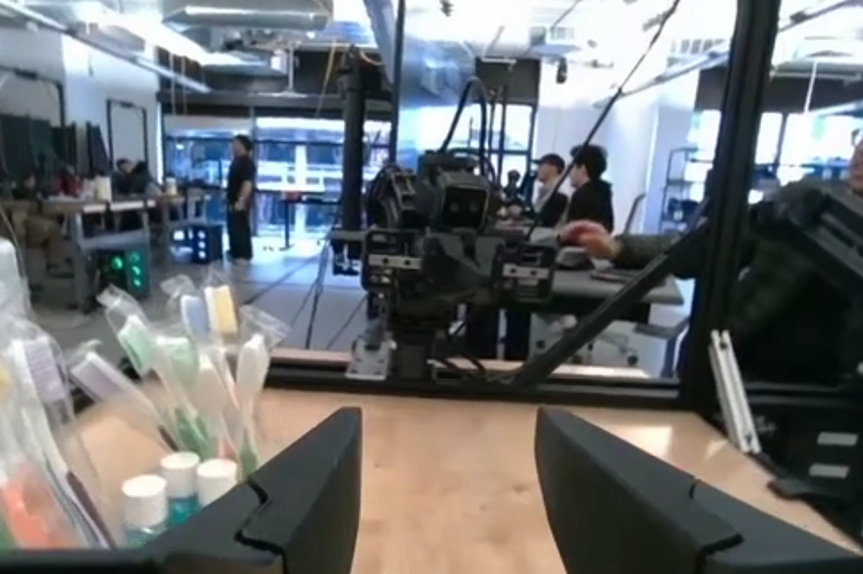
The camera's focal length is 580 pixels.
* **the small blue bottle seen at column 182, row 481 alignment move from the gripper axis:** left by 12.5 centimeters; down by 13.3 centimeters
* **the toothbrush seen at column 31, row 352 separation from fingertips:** 23.1 centimeters
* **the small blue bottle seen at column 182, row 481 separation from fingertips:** 25.0 centimeters
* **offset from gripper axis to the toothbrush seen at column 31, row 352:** left by 17.5 centimeters; down by 4.6 centimeters
